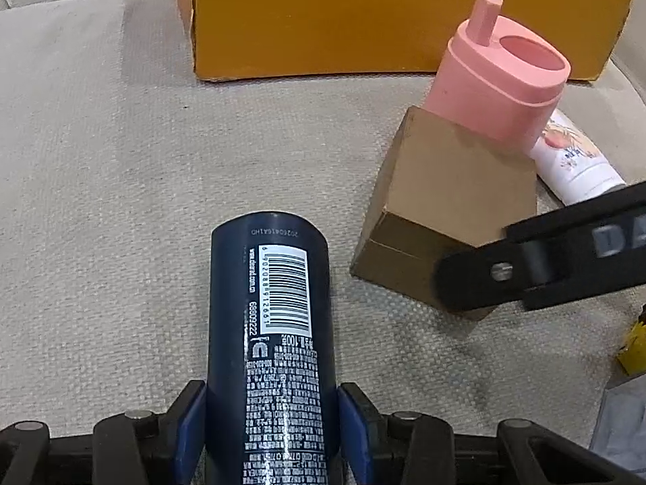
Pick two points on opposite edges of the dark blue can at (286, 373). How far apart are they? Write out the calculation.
True size ≈ 3.5 cm
Opposite edges: (207, 376), (335, 372)
Size in the image = √((335 − 207)² + (376 − 372)²) = 128 px
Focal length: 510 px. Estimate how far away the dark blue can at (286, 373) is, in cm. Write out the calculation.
Depth = focal length × true size / size in the image = 510 × 3.5 / 128 = 13.9 cm
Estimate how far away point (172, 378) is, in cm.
16.4
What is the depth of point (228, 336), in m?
0.138
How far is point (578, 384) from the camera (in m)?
0.177
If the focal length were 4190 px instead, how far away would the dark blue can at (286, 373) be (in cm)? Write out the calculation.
Depth = focal length × true size / size in the image = 4190 × 3.5 / 128 = 114.6 cm
